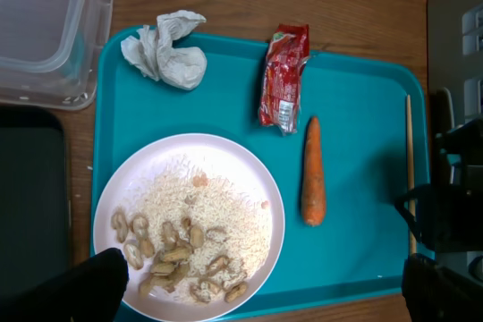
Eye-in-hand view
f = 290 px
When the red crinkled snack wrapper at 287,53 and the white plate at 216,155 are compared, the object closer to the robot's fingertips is the white plate.
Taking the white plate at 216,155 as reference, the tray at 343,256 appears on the right side in the photo.
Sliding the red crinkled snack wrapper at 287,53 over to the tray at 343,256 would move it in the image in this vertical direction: down.
